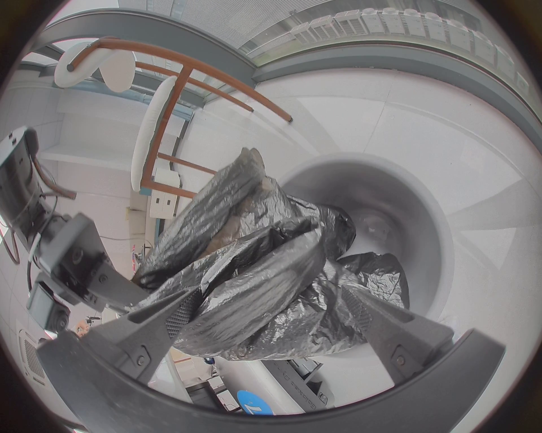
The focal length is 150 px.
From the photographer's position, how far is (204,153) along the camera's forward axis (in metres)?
1.130

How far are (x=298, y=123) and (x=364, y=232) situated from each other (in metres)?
0.415

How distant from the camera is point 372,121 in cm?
28.6

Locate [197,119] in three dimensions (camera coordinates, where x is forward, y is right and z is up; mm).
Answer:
(1658, -1020, 1352)

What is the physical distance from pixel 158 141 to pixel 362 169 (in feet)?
1.774

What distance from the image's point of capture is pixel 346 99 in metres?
0.333

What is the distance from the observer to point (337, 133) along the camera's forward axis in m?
0.356

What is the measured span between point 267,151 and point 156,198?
1.740 metres

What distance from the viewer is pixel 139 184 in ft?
1.102

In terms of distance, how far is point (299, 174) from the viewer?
168 millimetres

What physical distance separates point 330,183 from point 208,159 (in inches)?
42.76

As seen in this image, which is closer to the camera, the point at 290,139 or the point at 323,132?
the point at 323,132

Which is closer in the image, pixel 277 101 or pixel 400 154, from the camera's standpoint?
pixel 400 154

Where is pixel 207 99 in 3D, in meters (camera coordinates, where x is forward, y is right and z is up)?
(1.420, -0.784, 1.451)

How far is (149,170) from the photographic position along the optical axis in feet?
1.167

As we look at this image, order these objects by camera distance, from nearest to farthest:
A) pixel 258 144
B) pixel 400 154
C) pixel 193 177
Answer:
pixel 400 154, pixel 258 144, pixel 193 177

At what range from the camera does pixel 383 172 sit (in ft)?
0.345

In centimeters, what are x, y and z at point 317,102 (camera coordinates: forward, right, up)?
(40.6, 15.5, 39.1)

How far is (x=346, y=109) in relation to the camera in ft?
1.100

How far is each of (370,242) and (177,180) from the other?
6.936ft

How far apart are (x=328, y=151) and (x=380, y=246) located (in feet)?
0.920

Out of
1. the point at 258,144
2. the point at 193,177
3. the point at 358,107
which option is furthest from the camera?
the point at 193,177

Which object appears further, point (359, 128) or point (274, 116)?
point (274, 116)
